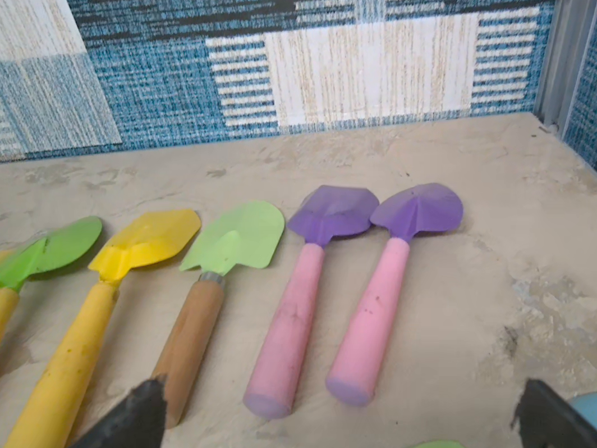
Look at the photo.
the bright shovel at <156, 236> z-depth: 28.8 cm.
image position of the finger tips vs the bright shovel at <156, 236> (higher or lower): Lower.
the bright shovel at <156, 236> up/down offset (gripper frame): 6.8 cm down.
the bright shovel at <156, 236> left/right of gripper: Left.
